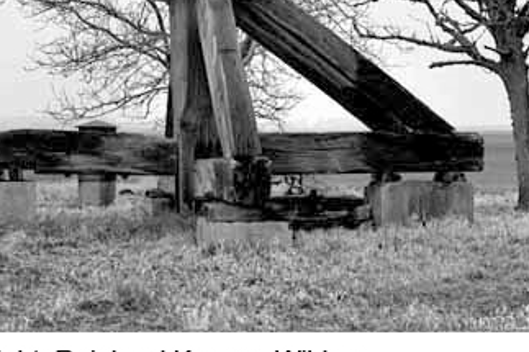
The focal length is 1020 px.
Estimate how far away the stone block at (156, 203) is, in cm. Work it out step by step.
Endpoints: (142, 202), (174, 202)
Physical size: about 33.2 cm
Apparent size = 174 - 142 = 32 px
Distance from the camera = focal length * physical size / apparent size = 1020 * 33.2 / 32 = 1058.2 cm
